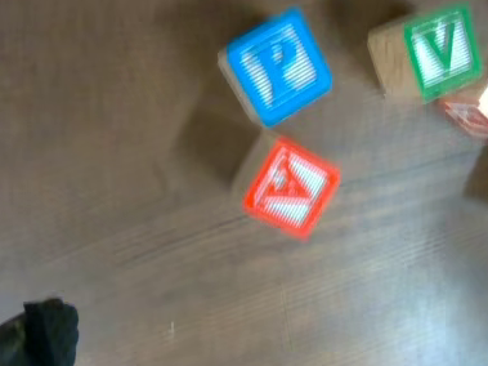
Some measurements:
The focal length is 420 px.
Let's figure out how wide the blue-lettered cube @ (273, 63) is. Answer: 0.03 metres
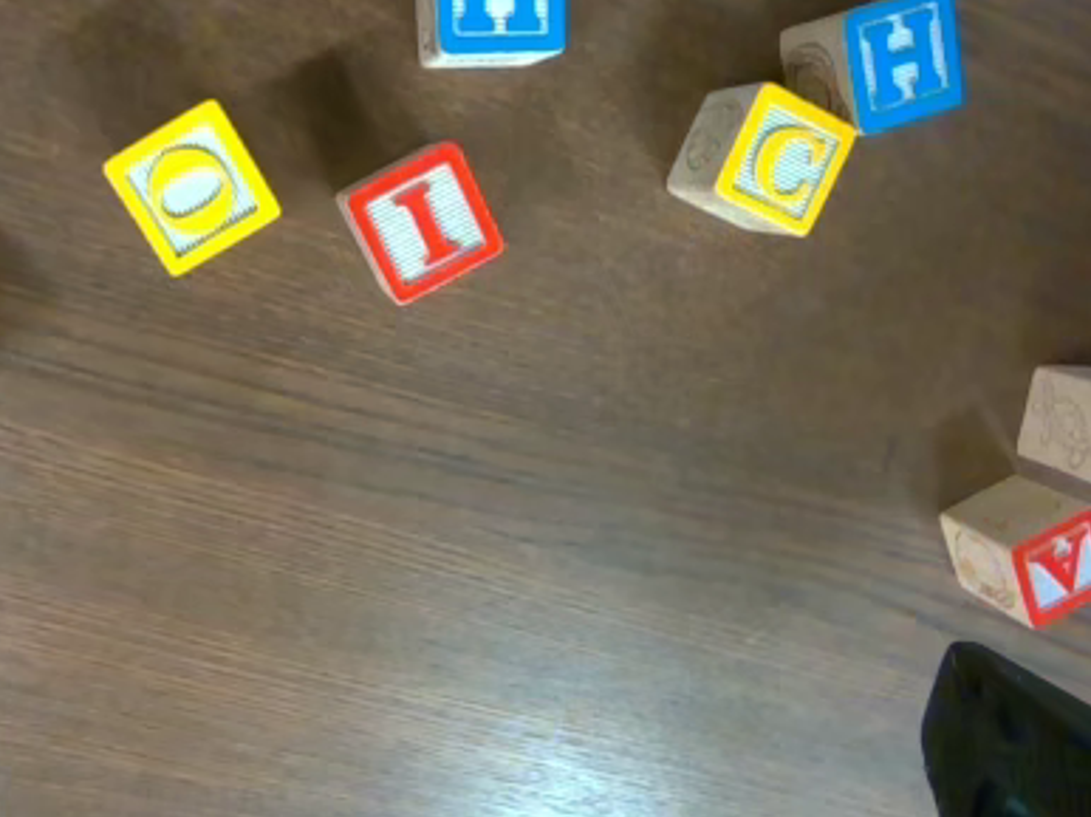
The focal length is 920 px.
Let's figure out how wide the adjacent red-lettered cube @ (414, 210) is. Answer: 0.03 metres
